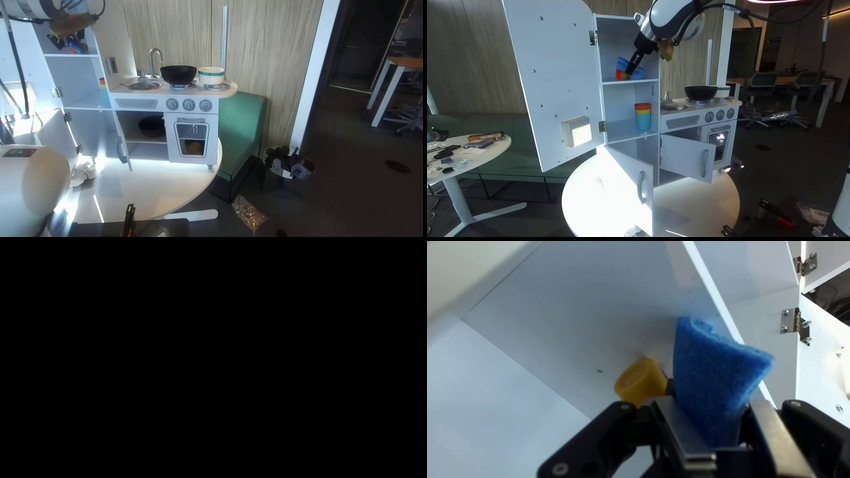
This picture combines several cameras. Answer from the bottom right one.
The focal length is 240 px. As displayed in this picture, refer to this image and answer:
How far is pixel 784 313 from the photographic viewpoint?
0.324m

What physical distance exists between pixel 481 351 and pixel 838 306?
5.911ft

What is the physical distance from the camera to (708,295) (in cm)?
12.8

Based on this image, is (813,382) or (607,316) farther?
(813,382)

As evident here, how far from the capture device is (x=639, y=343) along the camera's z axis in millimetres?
182

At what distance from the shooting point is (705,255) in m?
0.363

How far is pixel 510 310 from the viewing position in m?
0.219

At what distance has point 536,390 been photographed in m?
0.325

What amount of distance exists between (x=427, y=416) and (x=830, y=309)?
1.859 m

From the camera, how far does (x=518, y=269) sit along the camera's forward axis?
6.75 inches

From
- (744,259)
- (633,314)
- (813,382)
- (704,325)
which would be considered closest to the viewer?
(704,325)

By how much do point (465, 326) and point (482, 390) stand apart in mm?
75

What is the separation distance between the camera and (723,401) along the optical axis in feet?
0.361

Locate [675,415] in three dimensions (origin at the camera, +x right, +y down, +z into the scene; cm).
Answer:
(1.6, 2.4, 10.7)

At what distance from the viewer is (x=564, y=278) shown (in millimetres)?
160

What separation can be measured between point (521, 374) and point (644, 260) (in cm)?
25.3

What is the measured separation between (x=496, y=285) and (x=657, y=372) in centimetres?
14.9

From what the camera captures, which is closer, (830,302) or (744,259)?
(744,259)

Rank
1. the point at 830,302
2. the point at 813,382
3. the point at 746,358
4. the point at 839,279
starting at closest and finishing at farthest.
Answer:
the point at 746,358 < the point at 813,382 < the point at 839,279 < the point at 830,302

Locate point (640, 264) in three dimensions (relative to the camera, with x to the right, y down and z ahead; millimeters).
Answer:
(0, -52, 129)

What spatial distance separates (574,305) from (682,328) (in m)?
0.089

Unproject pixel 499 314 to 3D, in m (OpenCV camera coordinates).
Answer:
(-0.135, -0.045, 0.234)

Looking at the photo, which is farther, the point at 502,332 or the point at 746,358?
the point at 502,332
